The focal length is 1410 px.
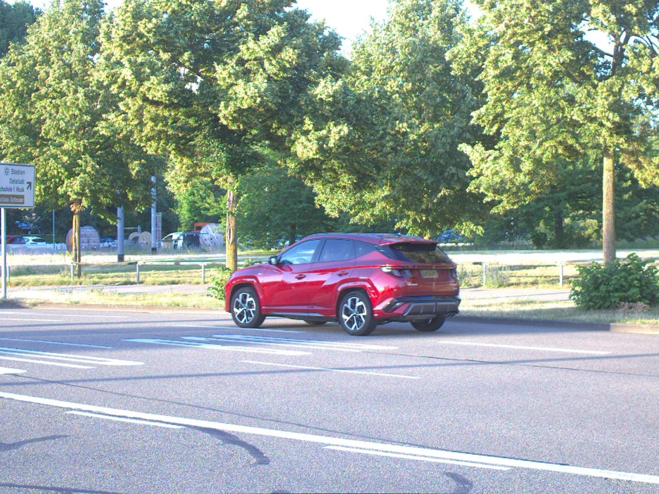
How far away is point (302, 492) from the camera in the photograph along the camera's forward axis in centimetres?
845

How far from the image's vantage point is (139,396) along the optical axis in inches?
533

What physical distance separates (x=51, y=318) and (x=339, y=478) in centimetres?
1948

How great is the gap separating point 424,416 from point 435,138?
2883 centimetres

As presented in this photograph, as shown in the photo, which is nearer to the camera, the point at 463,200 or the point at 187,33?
the point at 187,33

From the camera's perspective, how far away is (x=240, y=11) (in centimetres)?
3321

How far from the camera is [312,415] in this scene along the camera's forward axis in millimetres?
12100

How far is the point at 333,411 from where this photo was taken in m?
12.5

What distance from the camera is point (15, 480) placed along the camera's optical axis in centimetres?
886

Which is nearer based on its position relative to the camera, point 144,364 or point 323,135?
point 144,364

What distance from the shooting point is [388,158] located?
111 feet

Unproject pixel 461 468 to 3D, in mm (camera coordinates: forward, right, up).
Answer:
(9445, 887, -1475)

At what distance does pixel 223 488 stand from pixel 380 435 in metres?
2.68

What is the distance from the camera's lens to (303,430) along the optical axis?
11182 mm

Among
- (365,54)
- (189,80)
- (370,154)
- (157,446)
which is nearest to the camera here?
(157,446)

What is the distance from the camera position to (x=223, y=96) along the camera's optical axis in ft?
106

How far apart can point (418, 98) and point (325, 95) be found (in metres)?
8.03

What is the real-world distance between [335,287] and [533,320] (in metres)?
4.42

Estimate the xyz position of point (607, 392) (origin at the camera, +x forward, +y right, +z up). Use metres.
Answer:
(14.27, 2.81, -1.46)

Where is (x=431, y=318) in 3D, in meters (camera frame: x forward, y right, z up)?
(22.14, 1.59, -1.11)

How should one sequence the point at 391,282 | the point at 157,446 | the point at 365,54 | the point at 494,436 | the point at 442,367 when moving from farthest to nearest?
the point at 365,54 > the point at 391,282 > the point at 442,367 > the point at 494,436 > the point at 157,446

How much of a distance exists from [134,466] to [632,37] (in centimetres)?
1982
